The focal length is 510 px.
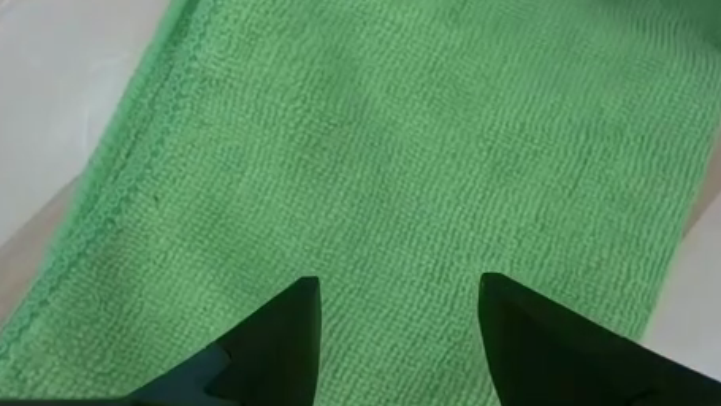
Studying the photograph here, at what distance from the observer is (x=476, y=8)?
0.473 ft

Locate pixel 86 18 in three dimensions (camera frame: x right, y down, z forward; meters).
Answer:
(-0.073, -0.049, 0.134)

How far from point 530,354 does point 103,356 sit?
0.332ft

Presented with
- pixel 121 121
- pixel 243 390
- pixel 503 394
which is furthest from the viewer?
pixel 121 121

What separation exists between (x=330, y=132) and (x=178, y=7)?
0.053 metres

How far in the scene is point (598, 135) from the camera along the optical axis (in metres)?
0.143

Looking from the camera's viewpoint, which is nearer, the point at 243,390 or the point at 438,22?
the point at 243,390

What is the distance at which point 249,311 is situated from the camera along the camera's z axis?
0.129 meters

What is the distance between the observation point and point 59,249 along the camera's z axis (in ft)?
0.414

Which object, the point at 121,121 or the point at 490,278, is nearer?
the point at 490,278

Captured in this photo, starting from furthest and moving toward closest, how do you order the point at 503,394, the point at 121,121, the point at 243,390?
1. the point at 121,121
2. the point at 503,394
3. the point at 243,390

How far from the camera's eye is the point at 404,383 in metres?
0.132

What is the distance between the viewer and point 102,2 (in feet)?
0.444

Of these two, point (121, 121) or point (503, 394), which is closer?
point (503, 394)

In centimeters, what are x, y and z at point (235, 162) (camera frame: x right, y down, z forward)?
(-3.3, -1.1, 13.4)

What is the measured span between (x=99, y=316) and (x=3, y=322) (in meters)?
0.023

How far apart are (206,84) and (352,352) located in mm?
80

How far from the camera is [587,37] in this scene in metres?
0.147

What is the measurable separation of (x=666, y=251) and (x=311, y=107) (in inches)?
4.18

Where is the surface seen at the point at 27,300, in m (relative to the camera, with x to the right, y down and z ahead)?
(-0.082, 0.024, 0.124)

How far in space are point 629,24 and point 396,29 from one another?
68mm

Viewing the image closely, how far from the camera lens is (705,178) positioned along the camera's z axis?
0.151 m

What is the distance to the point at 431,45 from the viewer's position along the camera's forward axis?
14.2cm
